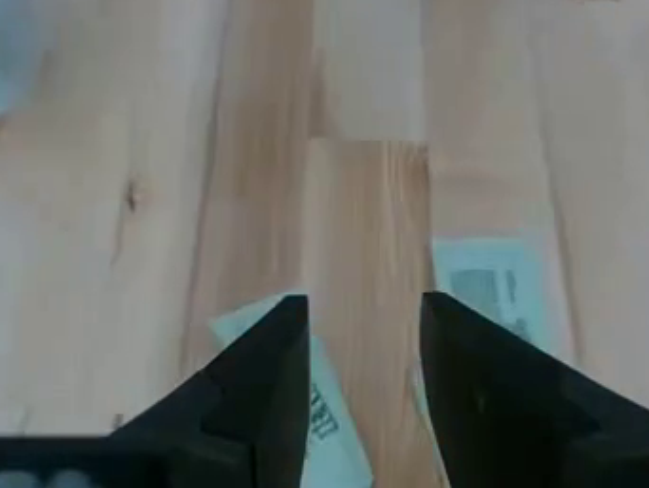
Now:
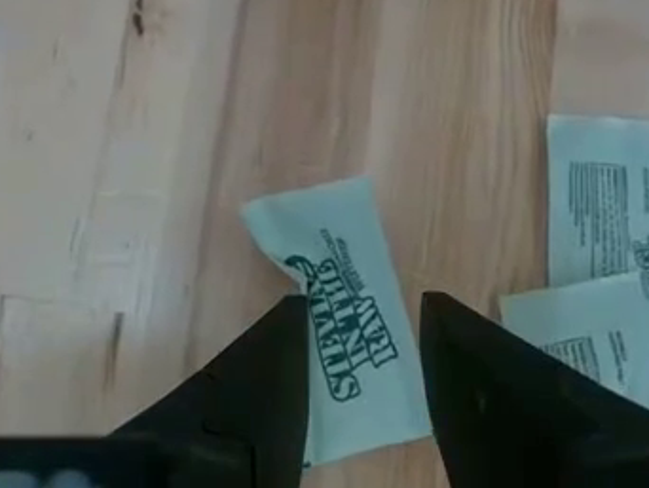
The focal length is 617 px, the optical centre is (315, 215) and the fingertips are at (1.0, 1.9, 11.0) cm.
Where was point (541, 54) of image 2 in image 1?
[420, 200]
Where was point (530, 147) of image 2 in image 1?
[420, 264]
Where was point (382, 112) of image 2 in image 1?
[310, 250]
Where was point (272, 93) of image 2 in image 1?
[228, 243]
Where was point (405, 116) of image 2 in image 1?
[327, 252]
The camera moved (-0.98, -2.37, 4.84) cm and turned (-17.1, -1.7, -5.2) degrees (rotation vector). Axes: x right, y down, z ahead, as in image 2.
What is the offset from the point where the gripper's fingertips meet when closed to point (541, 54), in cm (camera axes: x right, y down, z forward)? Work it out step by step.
In image 1: (420, 200)
Lens distortion: small
Without the rotation = (420, 200) rotated by (17.1, 1.7, 5.2) degrees = (455, 20)
Shift in x = 455 - 541 = -86 px
Pixels from centre = 455 - 315 = 140 px
Depth = (focal length * move right - pixels from centre * move ahead) / shift = (617 * (-0.98) - 140 * 4.84) / (-86) = (-604.66 - 677.6) / (-86) = -1282.26 / (-86) = 14.9 cm
Right of the camera = (x - centre x) * depth / focal length = (541 - 315) * 14.9 / 617 = 5.5 cm
Down from the camera = (y - centre y) * depth / focal length = (54 - 215) * 14.9 / 617 = -3.9 cm
From the fingertips = (right, down, depth) - fingertips = (5.5, -3.9, 14.9) - (1.0, 1.9, 11.0) = (4.5, -5.8, 3.9) cm
Would the fingertips close on that exact spot? no
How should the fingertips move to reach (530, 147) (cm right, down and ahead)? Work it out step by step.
In image 1: (420, 264)
Lens distortion: small
Without the rotation = (420, 264) rotated by (17.1, 1.7, 5.2) degrees = (445, 88)
Shift in x = 445 - 530 = -85 px
Pixels from centre = 445 - 315 = 130 px
Depth = (focal length * move right - pixels from centre * move ahead) / shift = (617 * (-0.98) - 130 * 4.84) / (-85) = (-604.66 - 629.2) / (-85) = -1233.86 / (-85) = 14.5 cm
Right of the camera = (x - centre x) * depth / focal length = (530 - 315) * 14.5 / 617 = 5.1 cm
Down from the camera = (y - centre y) * depth / focal length = (147 - 215) * 14.5 / 617 = -1.6 cm
From the fingertips = (right, down, depth) - fingertips = (5.1, -1.6, 14.5) - (1.0, 1.9, 11.0) = (4.1, -3.5, 3.5) cm
Would the fingertips close on that exact spot? no
